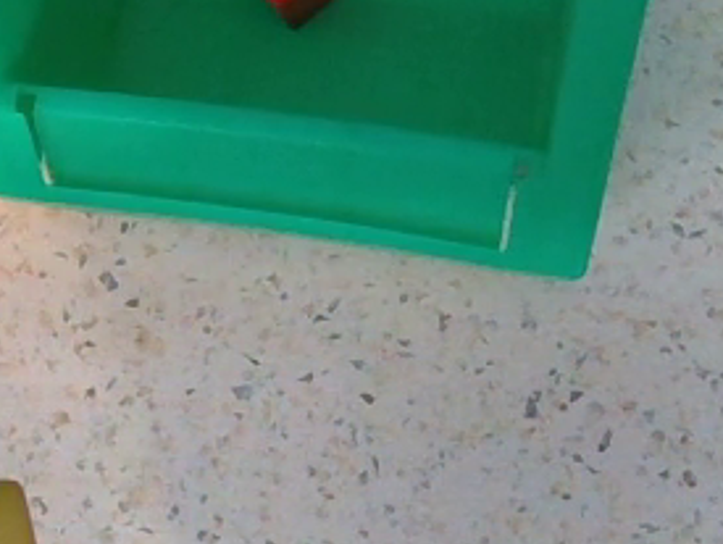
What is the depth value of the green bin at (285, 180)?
19.1 cm

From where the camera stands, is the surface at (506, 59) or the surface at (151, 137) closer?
the surface at (151, 137)

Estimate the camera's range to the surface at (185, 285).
23.4 cm

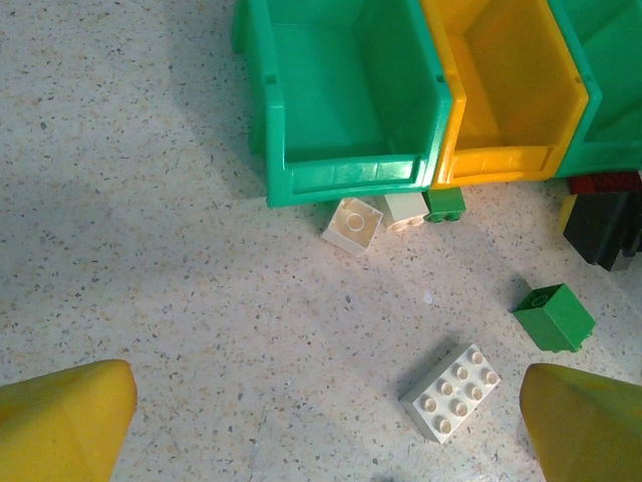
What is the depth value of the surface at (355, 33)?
33.4 cm

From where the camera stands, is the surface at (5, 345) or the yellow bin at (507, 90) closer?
the surface at (5, 345)

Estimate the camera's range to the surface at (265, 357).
25.0 cm

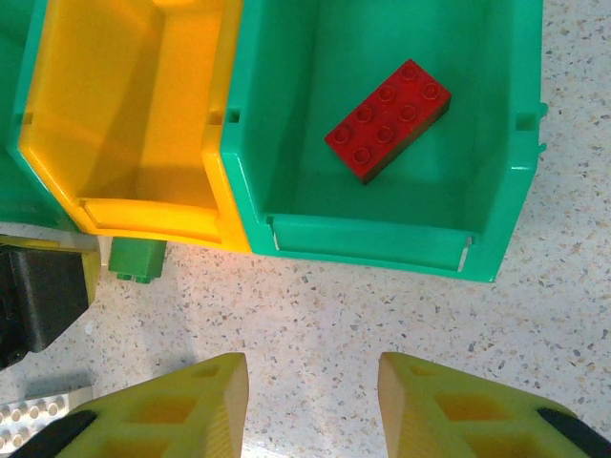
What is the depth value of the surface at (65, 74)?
20.8 cm

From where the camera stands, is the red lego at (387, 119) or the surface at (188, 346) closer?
the red lego at (387, 119)

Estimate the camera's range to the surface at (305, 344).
22.1 cm

